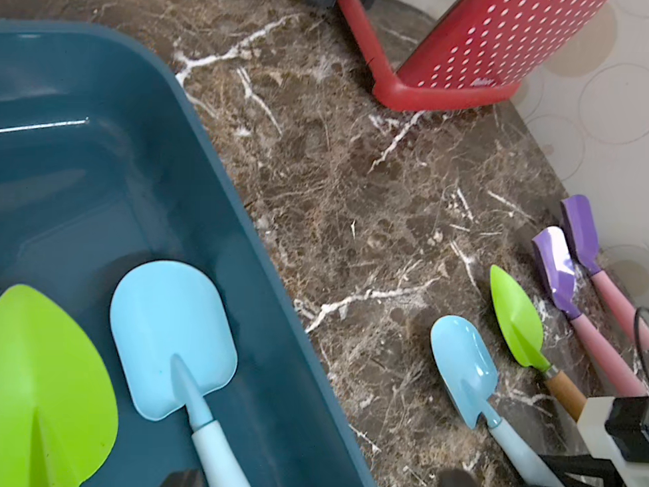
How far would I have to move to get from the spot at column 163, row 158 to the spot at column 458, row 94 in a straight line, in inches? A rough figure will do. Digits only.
15
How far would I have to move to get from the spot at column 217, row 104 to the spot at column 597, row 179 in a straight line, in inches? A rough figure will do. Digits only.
24
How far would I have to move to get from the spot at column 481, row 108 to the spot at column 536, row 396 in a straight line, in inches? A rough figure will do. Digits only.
14
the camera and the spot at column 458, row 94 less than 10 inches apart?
no
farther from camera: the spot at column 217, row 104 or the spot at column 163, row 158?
spot at column 217, row 104
